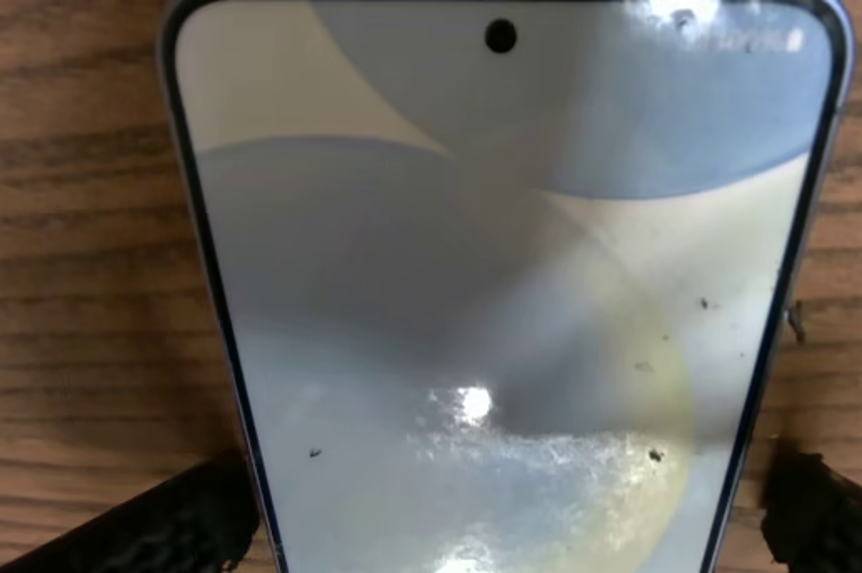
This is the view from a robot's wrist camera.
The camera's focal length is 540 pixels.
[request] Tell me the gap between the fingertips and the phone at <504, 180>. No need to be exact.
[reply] About 6 centimeters.
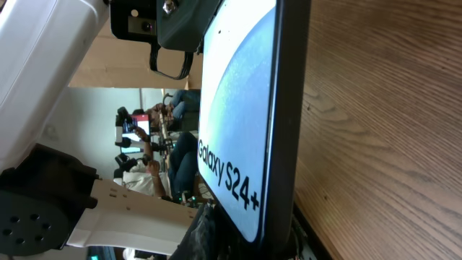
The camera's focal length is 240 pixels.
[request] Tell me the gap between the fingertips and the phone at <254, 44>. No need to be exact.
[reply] About 7 centimeters.
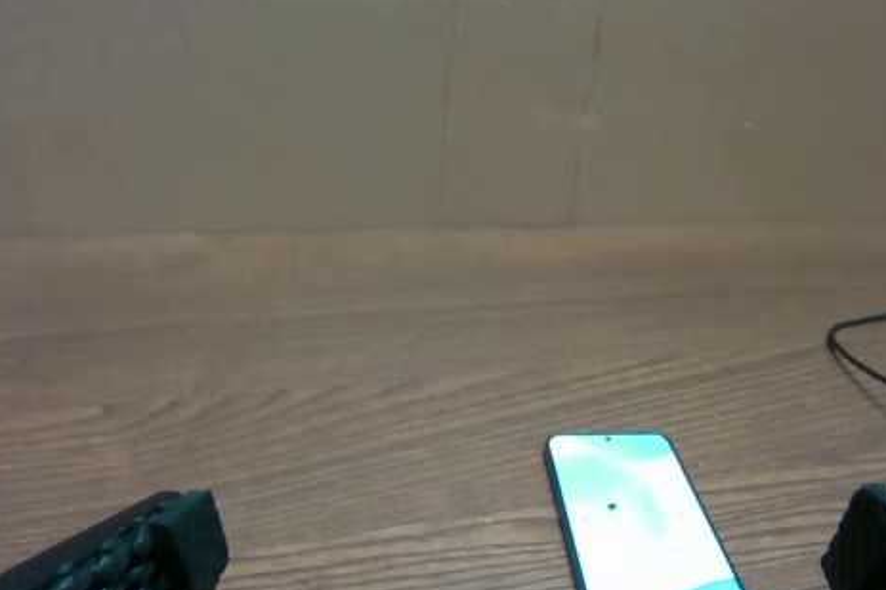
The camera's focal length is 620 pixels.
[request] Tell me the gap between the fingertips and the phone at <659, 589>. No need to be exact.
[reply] About 22 centimeters.
